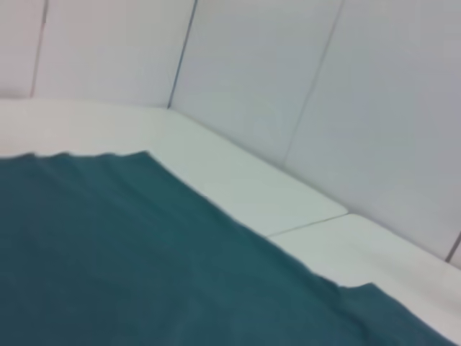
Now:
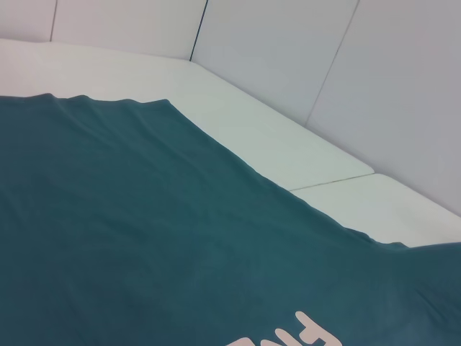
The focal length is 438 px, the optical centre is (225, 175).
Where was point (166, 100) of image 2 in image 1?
[146, 151]
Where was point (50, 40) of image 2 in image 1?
[30, 96]
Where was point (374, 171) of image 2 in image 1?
[347, 212]
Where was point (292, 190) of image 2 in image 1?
[270, 236]
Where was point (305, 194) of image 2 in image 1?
[282, 239]
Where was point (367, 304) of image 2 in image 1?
out of view
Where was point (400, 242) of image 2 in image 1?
[371, 283]
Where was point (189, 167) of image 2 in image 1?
[169, 219]
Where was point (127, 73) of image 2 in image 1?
[107, 125]
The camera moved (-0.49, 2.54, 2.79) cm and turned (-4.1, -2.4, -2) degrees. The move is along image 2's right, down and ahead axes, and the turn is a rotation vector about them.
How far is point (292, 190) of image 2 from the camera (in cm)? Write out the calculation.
Same point in image 1: (270, 236)
Lens distortion: small
Without the rotation = (270, 236) rotated by (4.1, 2.4, 2) degrees = (287, 206)
Shift in y = 206 - 190 = 16 px
Pixels from centre = 206 - 175 = 31 px
Depth = (focal length * move down - pixels from centre * move ahead) / shift = (438 * 2.54 - 31 * 2.79) / 16 = (1112.52 - 86.49) / 16 = 1026.03 / 16 = 64.1 cm
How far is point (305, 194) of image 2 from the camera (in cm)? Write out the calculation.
Same point in image 1: (282, 239)
Lens distortion: small
Without the rotation = (282, 239) rotated by (4.1, 2.4, 2) degrees = (299, 210)
Shift in y = 210 - 194 = 16 px
Pixels from centre = 210 - 175 = 35 px
Depth = (focal length * move down - pixels from centre * move ahead) / shift = (438 * 2.54 - 35 * 2.79) / 16 = (1112.52 - 97.65) / 16 = 1014.87 / 16 = 63.4 cm
